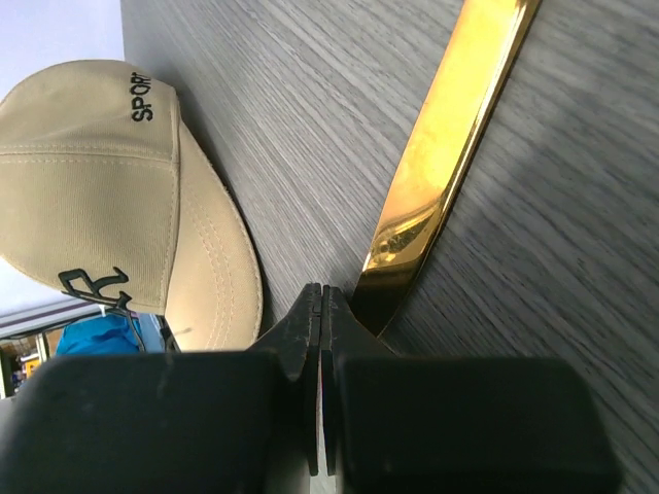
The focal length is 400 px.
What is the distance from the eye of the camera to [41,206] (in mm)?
219

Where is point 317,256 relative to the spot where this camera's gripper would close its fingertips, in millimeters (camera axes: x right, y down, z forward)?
(-2, -14, 8)

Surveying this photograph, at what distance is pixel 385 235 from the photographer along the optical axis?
11.5 cm

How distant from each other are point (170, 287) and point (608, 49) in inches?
9.27

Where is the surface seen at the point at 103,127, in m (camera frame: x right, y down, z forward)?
(-0.125, -0.066, 0.220)

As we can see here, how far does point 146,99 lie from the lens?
0.743 feet

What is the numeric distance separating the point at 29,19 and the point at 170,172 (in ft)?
0.941

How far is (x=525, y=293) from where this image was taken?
0.087 m

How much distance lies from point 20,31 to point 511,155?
46.8 cm

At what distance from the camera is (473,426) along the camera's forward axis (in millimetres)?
31

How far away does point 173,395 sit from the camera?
0.107ft

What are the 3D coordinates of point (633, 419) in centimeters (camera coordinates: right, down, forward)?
(5.6, 3.2, 7.4)

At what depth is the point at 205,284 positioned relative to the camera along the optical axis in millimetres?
221

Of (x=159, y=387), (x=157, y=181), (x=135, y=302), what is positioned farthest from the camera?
(x=135, y=302)

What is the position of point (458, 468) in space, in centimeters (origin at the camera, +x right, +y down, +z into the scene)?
(0.9, 1.6, 3.0)

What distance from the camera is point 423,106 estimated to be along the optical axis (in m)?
0.097

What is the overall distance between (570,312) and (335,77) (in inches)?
3.62

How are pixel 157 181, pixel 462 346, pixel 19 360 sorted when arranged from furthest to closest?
1. pixel 19 360
2. pixel 157 181
3. pixel 462 346

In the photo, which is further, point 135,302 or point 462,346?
point 135,302

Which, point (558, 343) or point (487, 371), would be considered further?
point (558, 343)

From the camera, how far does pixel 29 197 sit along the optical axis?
21.9 centimetres

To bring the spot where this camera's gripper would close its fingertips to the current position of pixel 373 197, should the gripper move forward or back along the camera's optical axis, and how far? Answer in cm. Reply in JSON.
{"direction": "back", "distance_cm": 2.8}

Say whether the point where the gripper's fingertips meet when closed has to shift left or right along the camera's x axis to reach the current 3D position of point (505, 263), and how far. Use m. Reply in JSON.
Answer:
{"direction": "right", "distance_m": 0.042}

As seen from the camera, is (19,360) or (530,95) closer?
(530,95)

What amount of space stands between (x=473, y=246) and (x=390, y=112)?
4.2cm

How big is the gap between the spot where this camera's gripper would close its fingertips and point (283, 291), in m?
0.045

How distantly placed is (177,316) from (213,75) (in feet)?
0.460
